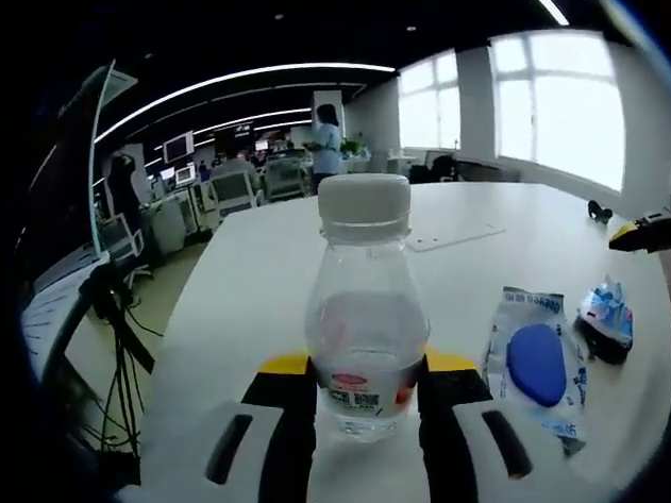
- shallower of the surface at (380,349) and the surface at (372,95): The surface at (380,349)
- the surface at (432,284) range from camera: 30.1 cm
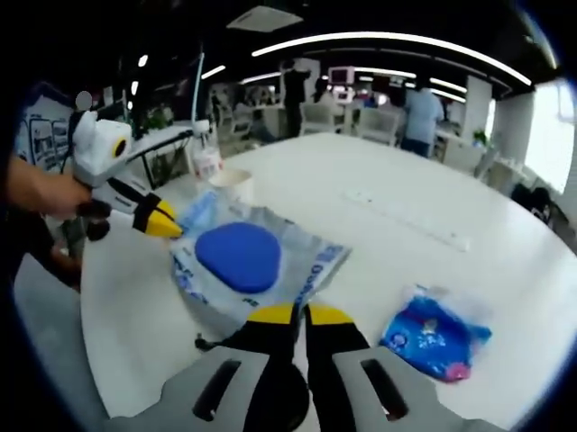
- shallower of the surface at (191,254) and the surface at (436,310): The surface at (436,310)
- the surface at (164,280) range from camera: 22.1 cm
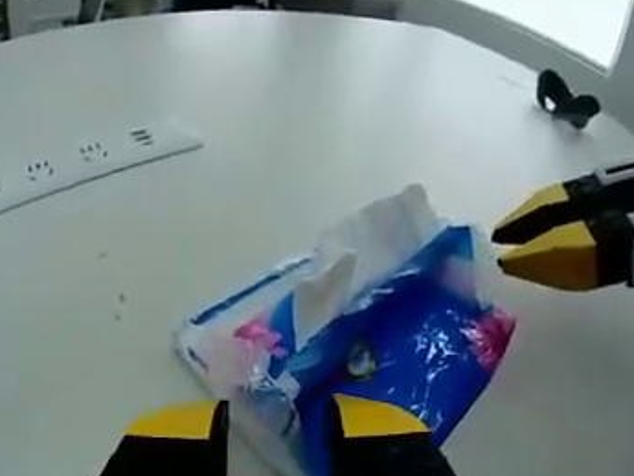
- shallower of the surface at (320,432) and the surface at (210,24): The surface at (320,432)
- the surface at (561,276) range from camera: 15.5 cm
